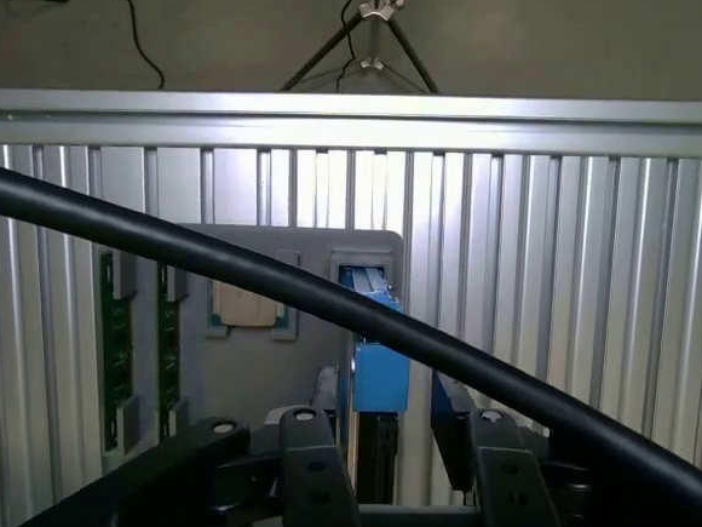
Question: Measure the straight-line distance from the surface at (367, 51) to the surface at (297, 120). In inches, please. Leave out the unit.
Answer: 31.4

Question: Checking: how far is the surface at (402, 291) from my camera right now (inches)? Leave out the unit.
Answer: 13.1

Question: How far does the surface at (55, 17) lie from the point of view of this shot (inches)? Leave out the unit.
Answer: 44.7

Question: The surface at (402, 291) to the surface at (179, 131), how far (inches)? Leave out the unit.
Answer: 7.4

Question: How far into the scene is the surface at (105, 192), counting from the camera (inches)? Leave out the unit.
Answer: 12.9

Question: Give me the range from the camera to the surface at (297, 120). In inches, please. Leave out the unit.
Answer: 12.7

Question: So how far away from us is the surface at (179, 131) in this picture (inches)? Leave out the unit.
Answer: 12.8

